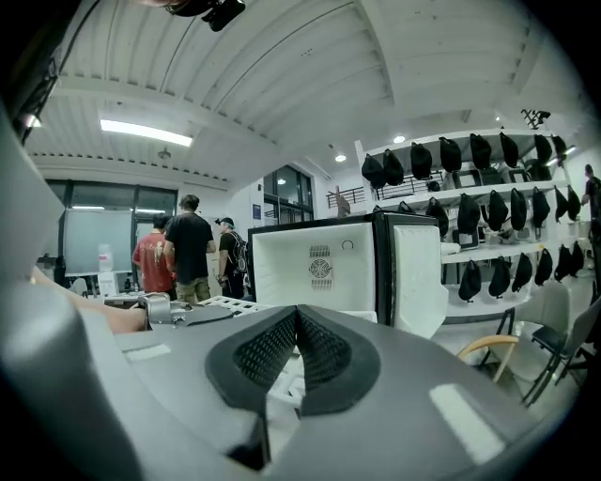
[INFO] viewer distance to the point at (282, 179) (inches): 217.4
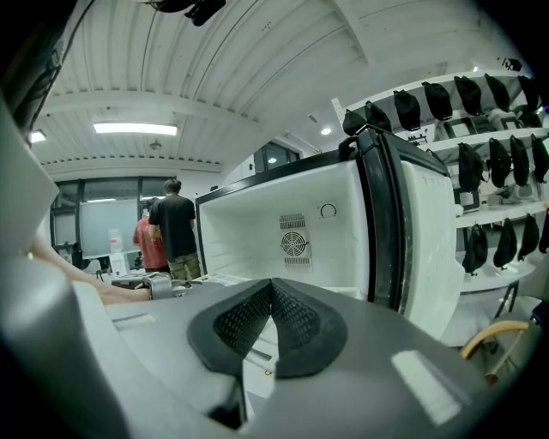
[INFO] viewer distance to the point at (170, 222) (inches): 40.6
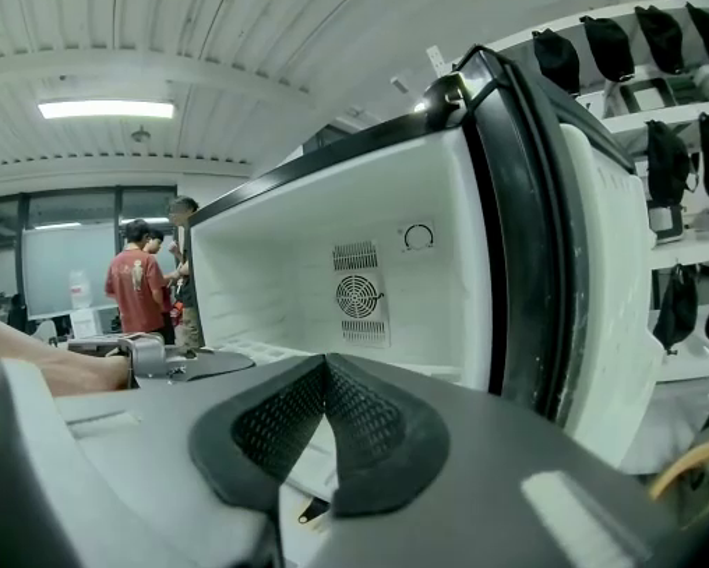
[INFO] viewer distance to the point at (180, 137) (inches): 75.6
